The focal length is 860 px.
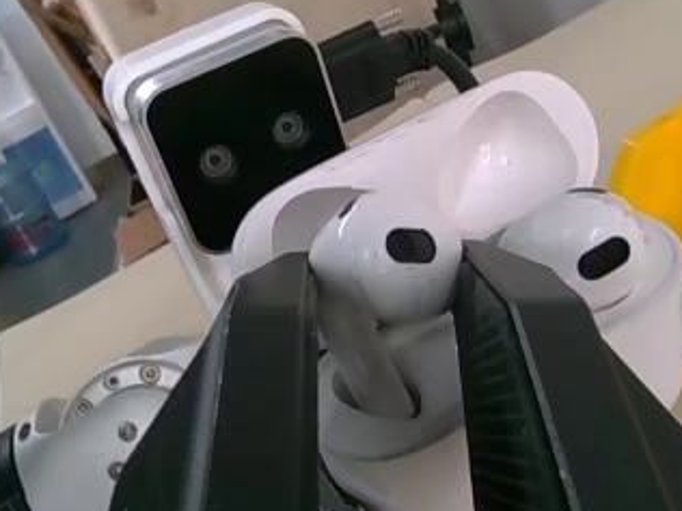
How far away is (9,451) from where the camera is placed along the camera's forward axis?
0.252 m

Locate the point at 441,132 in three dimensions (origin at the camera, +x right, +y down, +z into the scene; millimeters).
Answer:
(20, -24, 167)

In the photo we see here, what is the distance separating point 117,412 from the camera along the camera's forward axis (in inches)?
9.41

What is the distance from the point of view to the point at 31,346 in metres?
0.681

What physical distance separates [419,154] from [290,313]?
0.091 metres

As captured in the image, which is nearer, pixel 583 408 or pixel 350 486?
pixel 583 408

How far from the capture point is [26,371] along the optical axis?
643mm

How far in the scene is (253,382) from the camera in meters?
0.070

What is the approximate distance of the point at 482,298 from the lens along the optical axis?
0.084 metres

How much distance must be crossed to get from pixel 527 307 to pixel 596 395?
1.2 cm

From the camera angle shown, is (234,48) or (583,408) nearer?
(583,408)

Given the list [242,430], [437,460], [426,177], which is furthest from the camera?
[426,177]

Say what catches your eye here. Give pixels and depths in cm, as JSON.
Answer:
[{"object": "tiny glossy white stemmed earbud", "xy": [378, 264], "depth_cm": 9.4}]

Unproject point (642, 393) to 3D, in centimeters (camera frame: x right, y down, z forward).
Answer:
(2.4, 1.1, 7.0)

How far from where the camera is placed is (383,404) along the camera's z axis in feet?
0.360

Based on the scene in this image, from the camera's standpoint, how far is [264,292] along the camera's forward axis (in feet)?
0.270

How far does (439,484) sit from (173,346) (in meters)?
0.155

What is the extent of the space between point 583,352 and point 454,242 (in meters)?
0.025
